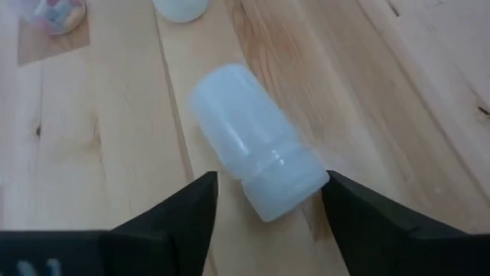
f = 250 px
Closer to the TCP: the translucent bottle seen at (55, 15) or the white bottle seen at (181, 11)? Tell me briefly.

The white bottle.

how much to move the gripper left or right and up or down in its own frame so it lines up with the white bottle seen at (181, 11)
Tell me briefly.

You'd move 5.0 cm left and 7.5 cm up.

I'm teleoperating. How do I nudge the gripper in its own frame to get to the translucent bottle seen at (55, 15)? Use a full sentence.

The gripper should go 12.6 cm left, 7.3 cm up and 6.7 cm forward.

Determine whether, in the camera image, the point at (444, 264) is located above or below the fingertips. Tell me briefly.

The point at (444, 264) appears below the fingertips in the camera image.

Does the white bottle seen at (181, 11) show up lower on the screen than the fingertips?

No.

